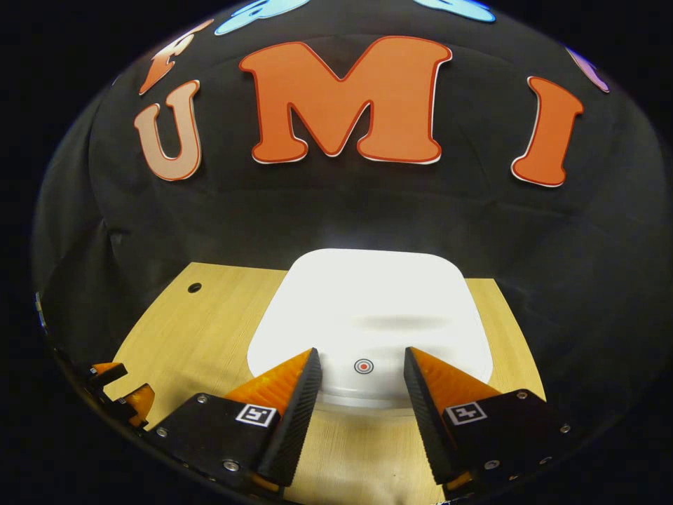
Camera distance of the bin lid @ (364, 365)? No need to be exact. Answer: 14 cm.
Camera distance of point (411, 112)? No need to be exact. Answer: 27 cm.
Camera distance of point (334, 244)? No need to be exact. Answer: 52 cm.
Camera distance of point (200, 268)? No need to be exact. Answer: 72 cm.
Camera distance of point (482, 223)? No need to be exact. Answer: 40 cm.
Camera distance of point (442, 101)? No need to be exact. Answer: 24 cm.
